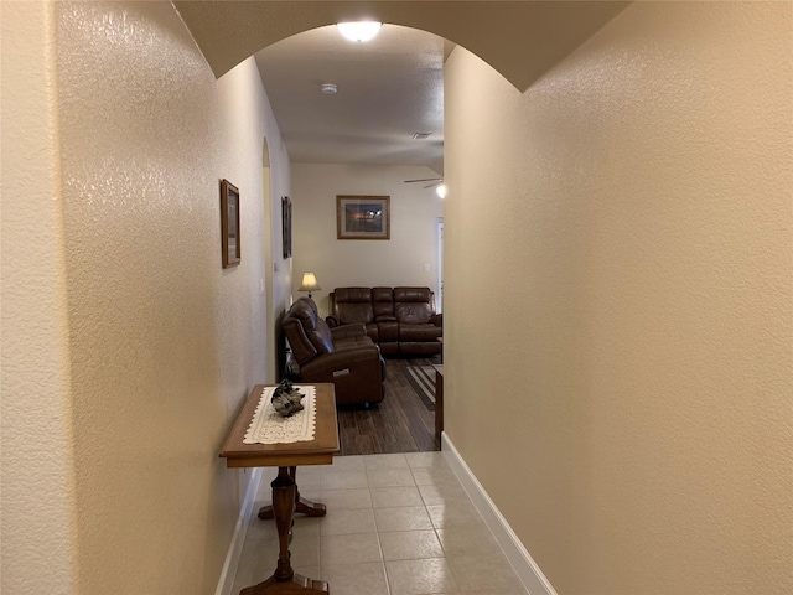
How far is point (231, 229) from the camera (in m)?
2.446
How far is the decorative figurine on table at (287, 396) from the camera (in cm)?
252.7
